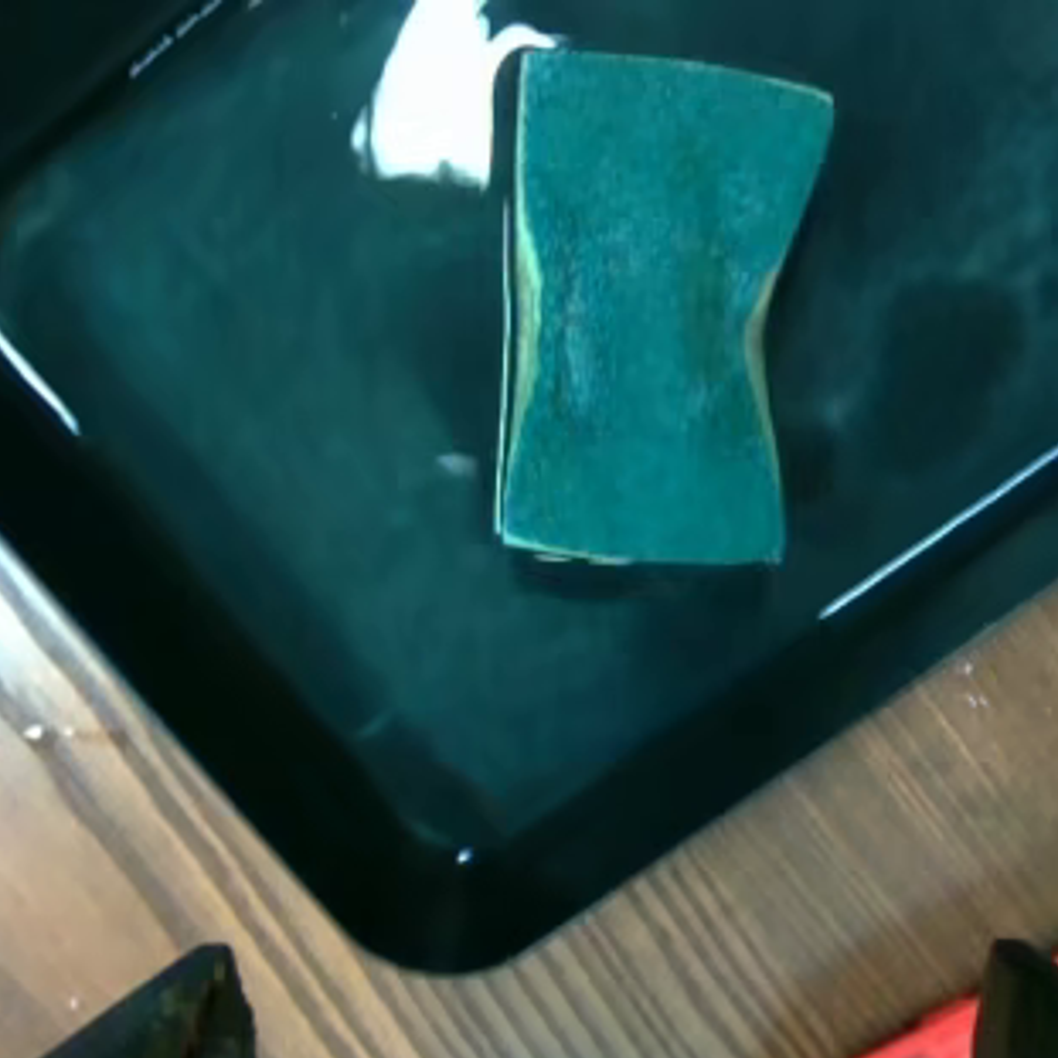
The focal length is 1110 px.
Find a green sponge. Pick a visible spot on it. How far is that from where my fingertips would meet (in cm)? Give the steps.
Where the fingertips would meet: pixel (608, 1006), depth ≈ 9.5 cm
Green sponge: pixel (671, 147), depth ≈ 19.0 cm
Forward = object depth − fingertip depth = 19.0 − 9.5 = 9.5 cm
Right of the fingertips ≈ 1.0 cm
Down from the fingertips ≈ -11.5 cm
Distance = √(forward² + right² + down²) = √(9.5² + 1.0² + (-11.5)²) = 14.9 cm
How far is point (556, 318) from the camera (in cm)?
19.7
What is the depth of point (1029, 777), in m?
0.26
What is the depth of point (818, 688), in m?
0.23
